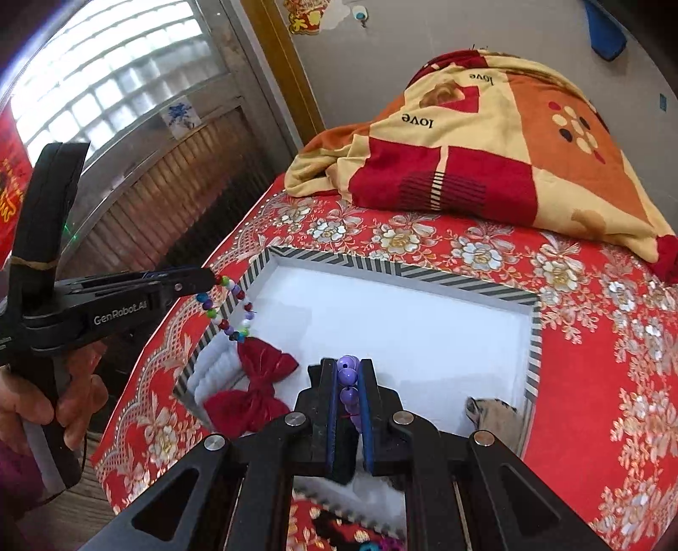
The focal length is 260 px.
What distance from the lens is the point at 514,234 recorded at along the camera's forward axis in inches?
11.21

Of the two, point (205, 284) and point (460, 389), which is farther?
point (460, 389)

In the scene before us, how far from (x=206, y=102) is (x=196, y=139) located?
95 mm

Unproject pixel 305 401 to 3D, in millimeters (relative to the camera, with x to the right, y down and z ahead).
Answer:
(-13, 37, 92)

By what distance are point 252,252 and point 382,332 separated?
261mm

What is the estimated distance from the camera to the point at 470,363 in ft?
0.70

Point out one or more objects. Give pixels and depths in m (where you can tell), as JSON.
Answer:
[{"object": "red bow", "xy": [254, 386], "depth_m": 0.235}, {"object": "purple bead bracelet", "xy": [348, 375]}, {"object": "multicoloured bead bracelet", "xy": [227, 312]}]

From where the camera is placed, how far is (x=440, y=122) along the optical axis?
0.33 meters

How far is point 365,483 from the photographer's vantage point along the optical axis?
17.8cm

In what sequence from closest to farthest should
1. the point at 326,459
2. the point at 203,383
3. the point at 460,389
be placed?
the point at 326,459 < the point at 460,389 < the point at 203,383

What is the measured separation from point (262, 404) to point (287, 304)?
12.7 centimetres

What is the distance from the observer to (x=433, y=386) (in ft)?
0.70

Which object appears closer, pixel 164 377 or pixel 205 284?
pixel 205 284

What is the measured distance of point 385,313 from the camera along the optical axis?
0.885 feet

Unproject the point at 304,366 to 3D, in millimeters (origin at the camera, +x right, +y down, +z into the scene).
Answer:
(-38, 68, 259)

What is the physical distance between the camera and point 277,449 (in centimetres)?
6.5

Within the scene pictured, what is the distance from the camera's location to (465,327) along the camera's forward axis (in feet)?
0.77

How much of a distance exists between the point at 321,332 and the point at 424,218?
0.699ft
